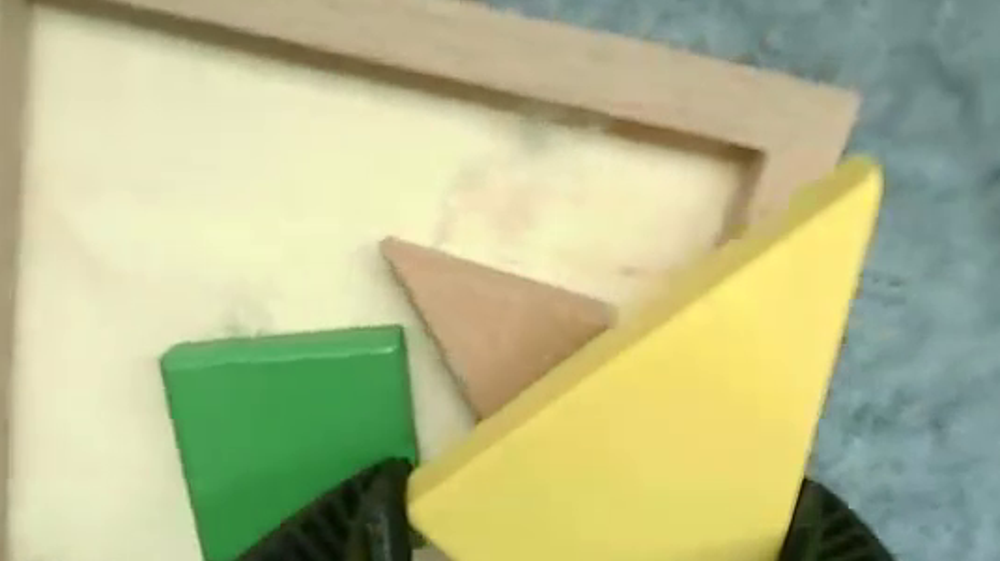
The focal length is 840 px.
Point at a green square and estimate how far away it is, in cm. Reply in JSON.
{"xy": [279, 414], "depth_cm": 12.4}
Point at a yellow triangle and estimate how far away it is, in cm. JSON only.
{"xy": [615, 505], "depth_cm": 10.6}
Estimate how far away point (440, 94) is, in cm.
11.7
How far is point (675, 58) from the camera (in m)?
0.108
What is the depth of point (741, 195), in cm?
11.8
